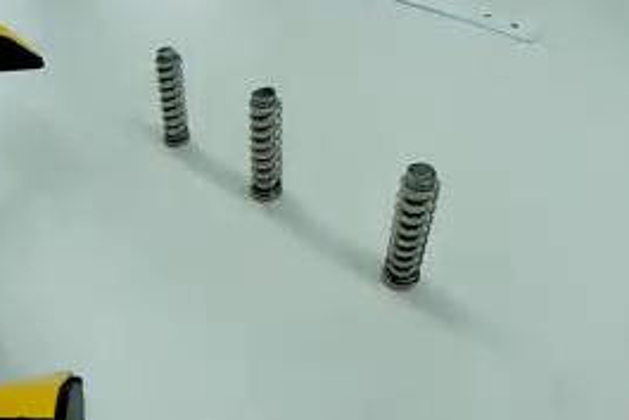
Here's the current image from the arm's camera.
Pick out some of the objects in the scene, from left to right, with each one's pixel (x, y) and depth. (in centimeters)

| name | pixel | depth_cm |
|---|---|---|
| metal spring | [169, 67] | 25.8 |
| metal spring | [264, 105] | 22.3 |
| metal spring | [418, 191] | 18.5 |

